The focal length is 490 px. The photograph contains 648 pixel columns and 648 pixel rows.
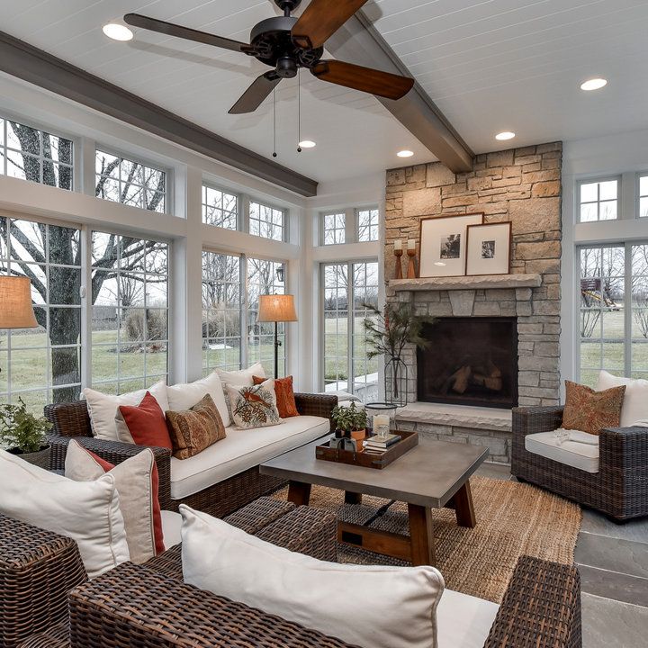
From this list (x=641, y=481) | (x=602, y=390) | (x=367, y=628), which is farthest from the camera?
(x=602, y=390)

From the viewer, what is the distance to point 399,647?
0.85 metres

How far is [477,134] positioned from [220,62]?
2380 millimetres

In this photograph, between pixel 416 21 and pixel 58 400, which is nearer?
pixel 416 21

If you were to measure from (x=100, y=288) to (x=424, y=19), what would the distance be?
2.90m

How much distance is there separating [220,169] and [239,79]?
149 cm

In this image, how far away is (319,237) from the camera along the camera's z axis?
6125mm

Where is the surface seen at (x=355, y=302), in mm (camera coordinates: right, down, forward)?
(373, -254, 5941)

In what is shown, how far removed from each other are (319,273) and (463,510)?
12.1 feet

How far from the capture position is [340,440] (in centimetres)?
293

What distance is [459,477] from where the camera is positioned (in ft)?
8.56

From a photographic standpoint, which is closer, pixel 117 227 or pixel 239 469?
pixel 239 469

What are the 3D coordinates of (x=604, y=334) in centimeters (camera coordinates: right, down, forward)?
(263, 10, 464)

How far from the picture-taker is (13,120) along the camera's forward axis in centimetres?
328

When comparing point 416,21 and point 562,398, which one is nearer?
point 416,21

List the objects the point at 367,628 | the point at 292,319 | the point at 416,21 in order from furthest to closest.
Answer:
the point at 292,319 > the point at 416,21 > the point at 367,628

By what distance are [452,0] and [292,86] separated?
1.24 metres

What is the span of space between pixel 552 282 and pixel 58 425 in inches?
165

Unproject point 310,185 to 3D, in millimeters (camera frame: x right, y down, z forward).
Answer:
(-163, -1616, 5785)

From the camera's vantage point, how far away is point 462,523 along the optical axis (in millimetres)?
3061

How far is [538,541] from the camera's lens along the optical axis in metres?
2.87

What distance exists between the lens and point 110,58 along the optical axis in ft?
9.93

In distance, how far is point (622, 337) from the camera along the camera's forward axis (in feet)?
15.0
